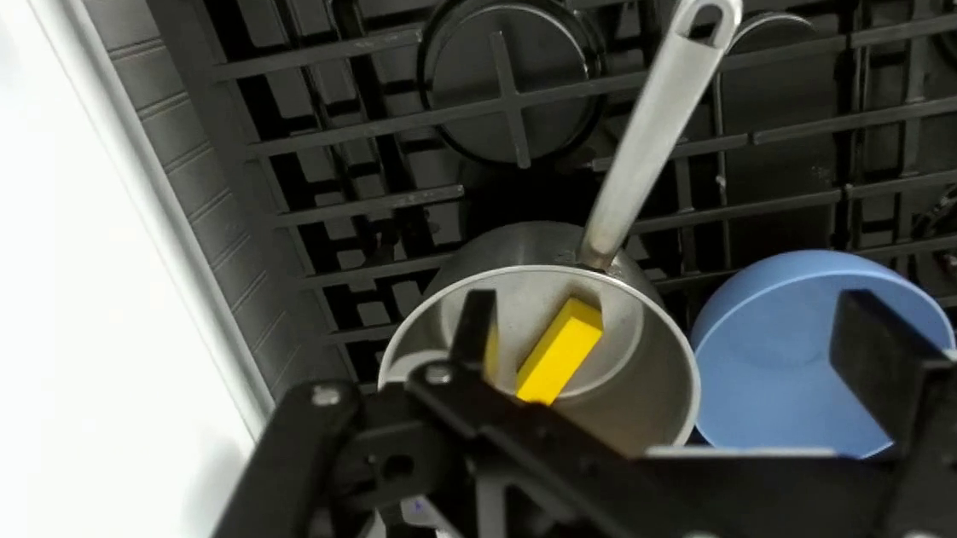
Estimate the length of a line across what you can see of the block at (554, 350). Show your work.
Real span ≈ 3.4 cm
Edge pixels: (539, 340), (578, 367)
Span in the image = √((578 − 539)² + (367 − 340)²) = 47 px
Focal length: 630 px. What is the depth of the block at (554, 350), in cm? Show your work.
Distance = focal length × real span / span in the image = 630 × 3.4 / 47 = 45.6 cm
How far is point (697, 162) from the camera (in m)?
0.420
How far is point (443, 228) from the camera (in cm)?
46.0
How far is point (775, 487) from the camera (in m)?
0.089
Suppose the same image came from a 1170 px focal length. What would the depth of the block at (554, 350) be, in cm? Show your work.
Distance = focal length × real span / span in the image = 1170 × 3.4 / 47 = 84.6 cm
